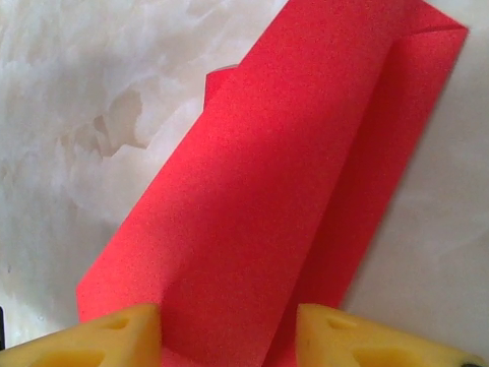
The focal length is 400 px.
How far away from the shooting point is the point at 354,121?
91mm

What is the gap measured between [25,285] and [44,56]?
13.9 cm

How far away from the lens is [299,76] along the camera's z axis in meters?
0.090

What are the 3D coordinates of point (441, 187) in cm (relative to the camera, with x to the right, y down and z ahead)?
(4.2, 0.1, 8.8)

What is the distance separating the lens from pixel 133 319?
3.19 inches

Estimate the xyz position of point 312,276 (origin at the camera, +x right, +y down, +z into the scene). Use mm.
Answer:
(17, 23, 99)

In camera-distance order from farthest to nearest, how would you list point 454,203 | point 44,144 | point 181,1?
1. point 44,144
2. point 181,1
3. point 454,203

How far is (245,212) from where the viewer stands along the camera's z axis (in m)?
0.095

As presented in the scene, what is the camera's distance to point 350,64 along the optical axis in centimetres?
8.9

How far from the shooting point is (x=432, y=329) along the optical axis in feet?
0.291

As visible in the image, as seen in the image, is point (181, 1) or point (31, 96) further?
point (31, 96)

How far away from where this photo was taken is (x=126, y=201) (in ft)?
0.550

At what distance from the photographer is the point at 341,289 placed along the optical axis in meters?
0.099

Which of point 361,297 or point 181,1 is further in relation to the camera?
point 181,1

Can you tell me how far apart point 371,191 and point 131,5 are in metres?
0.134

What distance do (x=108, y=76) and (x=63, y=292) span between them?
0.113 m
